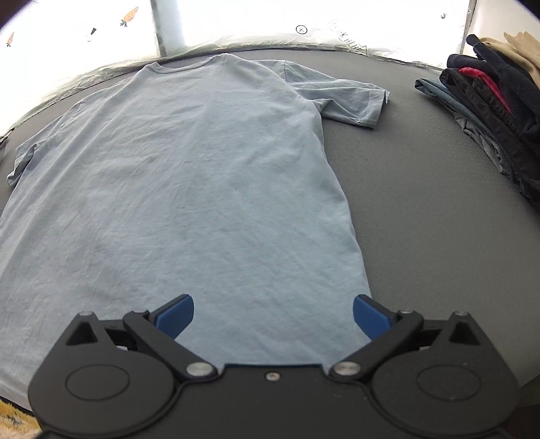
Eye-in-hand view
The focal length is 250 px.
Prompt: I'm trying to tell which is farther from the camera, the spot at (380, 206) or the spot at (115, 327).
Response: the spot at (380, 206)

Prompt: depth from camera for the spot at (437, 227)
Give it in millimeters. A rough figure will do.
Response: roughly 238 mm

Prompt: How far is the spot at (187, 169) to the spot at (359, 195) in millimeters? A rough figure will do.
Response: roughly 194 mm

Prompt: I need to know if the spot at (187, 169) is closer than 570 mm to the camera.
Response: yep

